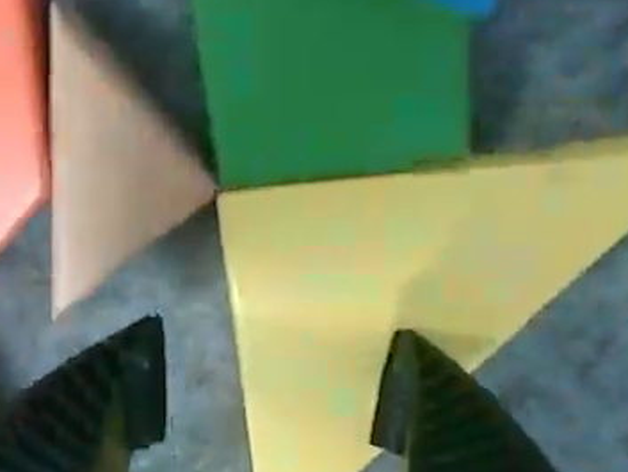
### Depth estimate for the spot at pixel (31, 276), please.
About 11.9 cm

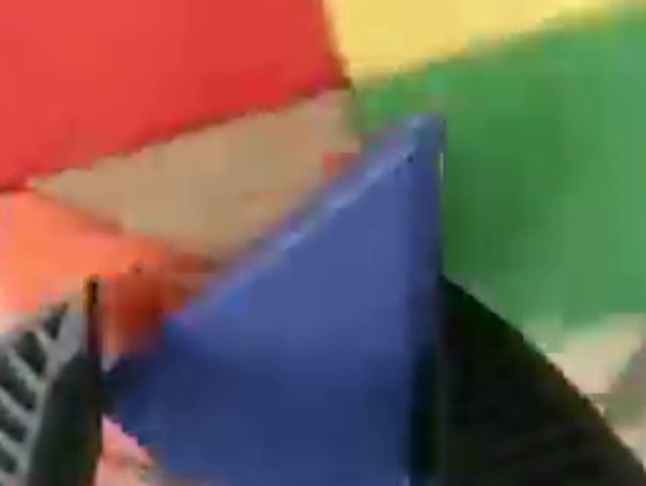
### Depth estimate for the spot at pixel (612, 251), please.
About 13.7 cm

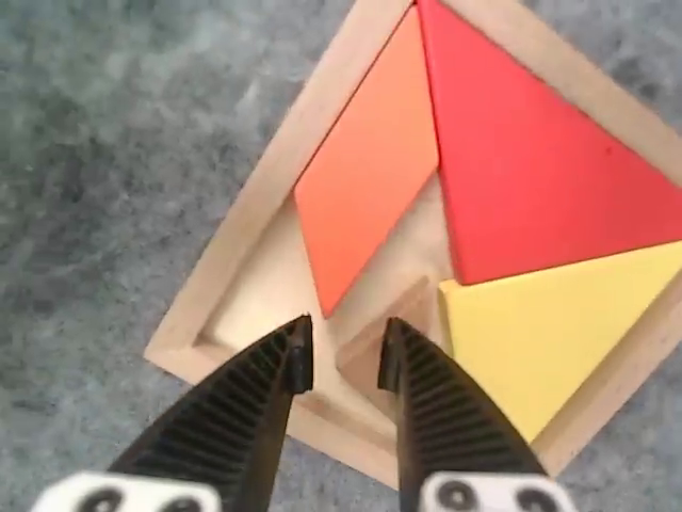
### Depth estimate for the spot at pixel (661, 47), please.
About 11.7 cm

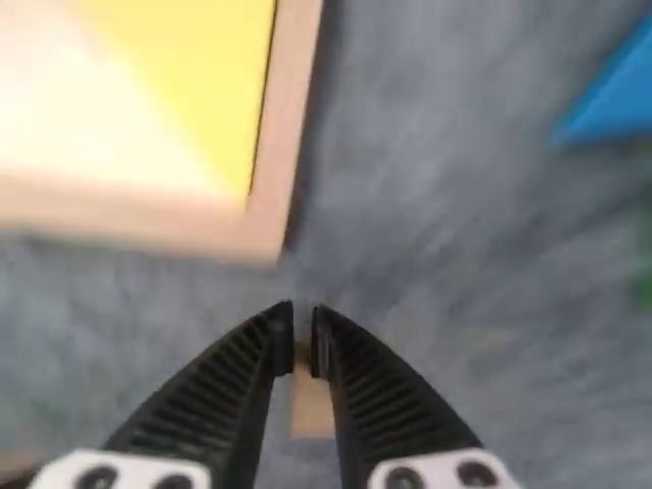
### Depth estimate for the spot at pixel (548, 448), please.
About 14.7 cm

